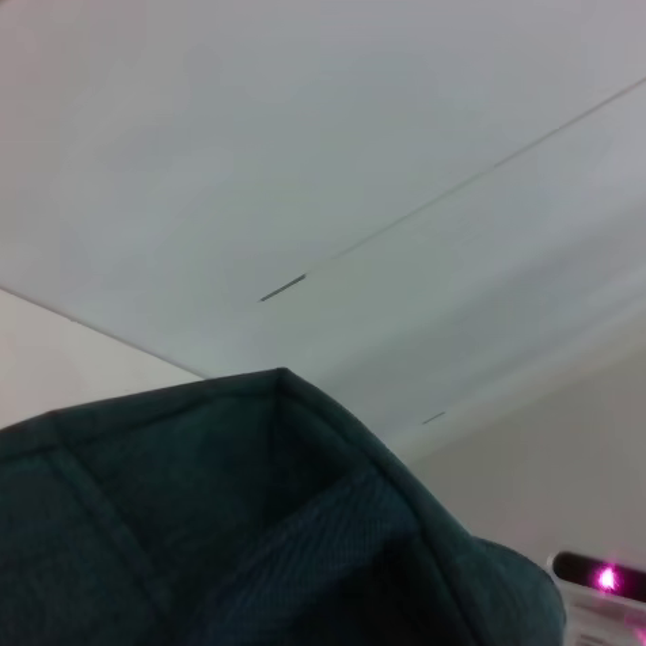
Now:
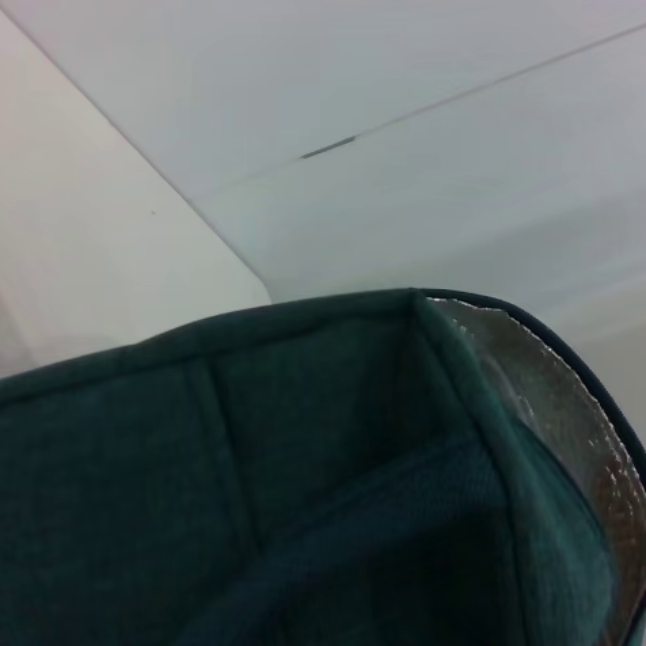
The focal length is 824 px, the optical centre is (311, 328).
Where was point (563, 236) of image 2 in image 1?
[536, 302]
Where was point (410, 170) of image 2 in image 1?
[366, 288]
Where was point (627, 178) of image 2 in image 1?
[581, 246]
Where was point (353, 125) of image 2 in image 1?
[299, 269]
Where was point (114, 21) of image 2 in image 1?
[53, 251]
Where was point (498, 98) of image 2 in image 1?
[430, 219]
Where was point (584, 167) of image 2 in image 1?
[534, 248]
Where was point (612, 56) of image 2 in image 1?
[528, 165]
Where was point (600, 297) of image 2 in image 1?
[593, 338]
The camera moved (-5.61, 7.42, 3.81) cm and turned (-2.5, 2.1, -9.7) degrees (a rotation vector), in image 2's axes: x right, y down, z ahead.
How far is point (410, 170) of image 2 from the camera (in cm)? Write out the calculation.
Match in image 1: (366, 288)
Lens distortion: small
Without the rotation = (366, 288) rotated by (2.5, -2.1, 9.7) degrees = (345, 259)
Shift in y = 259 - 170 = 89 px
Pixels from centre = 259 - 328 = -69 px
Depth = (focal length × move down - pixels from centre × move ahead) / shift = (824 × 7.42 - (-69) × 3.81) / 89 = (6114.08 - (-262.89)) / 89 = 6376.97 / 89 = 71.7 cm
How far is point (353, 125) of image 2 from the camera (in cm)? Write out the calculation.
Match in image 1: (299, 269)
Lens distortion: small
Without the rotation = (299, 269) rotated by (2.5, -2.1, 9.7) degrees = (282, 229)
Shift in y = 229 - 125 = 104 px
Pixels from centre = 229 - 328 = -99 px
Depth = (focal length × move down - pixels from centre × move ahead) / shift = (824 × 7.42 - (-99) × 3.81) / 104 = (6114.08 - (-377.19)) / 104 = 6491.27 / 104 = 62.4 cm
